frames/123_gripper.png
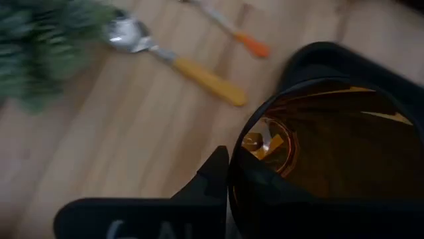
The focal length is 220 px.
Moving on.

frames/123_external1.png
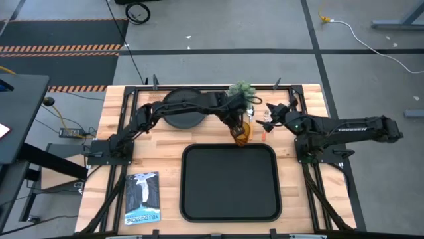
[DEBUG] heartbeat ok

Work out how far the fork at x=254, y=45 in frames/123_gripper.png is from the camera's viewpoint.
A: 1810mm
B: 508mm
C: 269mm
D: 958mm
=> C
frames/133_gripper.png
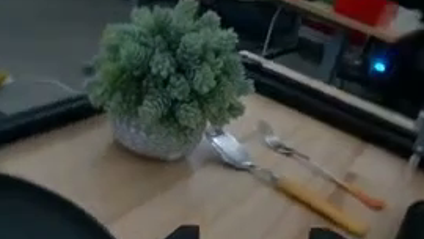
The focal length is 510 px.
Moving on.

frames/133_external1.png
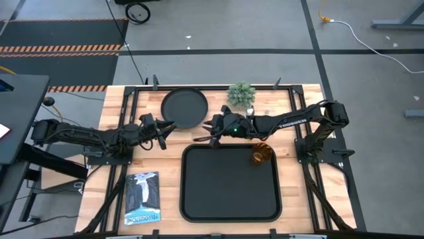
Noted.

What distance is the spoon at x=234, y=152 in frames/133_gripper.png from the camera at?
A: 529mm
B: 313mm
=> A
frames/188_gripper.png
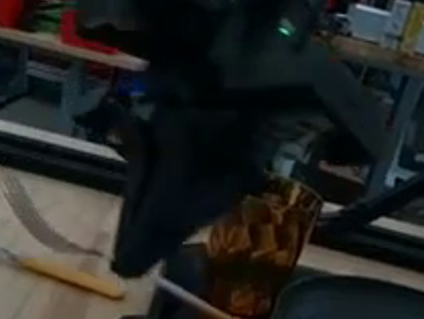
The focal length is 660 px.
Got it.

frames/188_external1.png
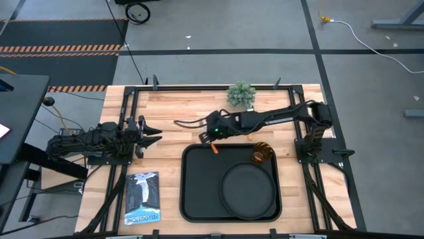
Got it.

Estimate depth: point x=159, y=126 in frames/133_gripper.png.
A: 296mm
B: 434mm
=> B
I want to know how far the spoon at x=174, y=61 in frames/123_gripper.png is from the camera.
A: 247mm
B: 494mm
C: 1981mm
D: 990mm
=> A
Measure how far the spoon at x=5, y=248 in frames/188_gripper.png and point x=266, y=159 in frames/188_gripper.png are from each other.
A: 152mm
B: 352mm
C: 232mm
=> B
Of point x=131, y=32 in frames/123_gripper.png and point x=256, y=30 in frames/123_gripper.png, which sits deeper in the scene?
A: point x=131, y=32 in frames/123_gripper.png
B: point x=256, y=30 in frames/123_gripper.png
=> B
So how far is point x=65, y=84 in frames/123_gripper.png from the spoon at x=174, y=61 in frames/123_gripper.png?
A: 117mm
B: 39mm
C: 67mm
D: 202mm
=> A
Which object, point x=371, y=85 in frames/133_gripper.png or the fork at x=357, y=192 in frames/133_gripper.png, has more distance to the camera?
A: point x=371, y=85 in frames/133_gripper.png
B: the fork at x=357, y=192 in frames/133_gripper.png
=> A
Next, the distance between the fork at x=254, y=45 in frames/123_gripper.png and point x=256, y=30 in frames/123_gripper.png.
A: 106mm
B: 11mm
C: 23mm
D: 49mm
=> C
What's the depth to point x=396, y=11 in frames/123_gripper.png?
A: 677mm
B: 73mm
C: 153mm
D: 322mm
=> D
